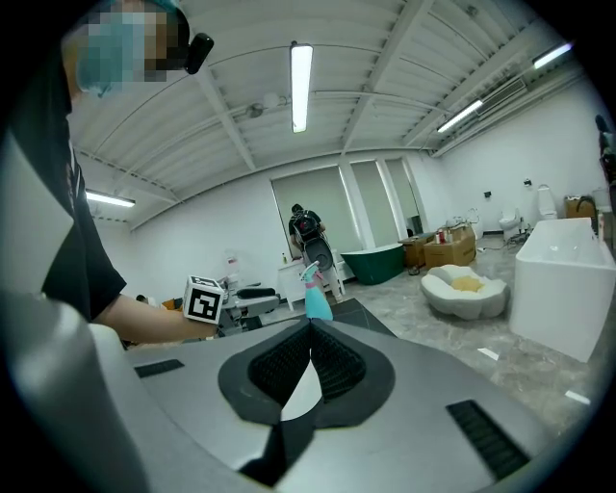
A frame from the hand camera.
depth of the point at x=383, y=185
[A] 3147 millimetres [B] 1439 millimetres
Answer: A
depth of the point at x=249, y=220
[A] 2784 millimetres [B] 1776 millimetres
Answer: A
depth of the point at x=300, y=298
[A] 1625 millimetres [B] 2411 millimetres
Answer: B
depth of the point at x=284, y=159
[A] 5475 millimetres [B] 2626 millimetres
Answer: B
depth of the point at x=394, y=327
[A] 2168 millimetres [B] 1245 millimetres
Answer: B
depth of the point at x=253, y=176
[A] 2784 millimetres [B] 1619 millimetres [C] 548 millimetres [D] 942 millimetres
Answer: A
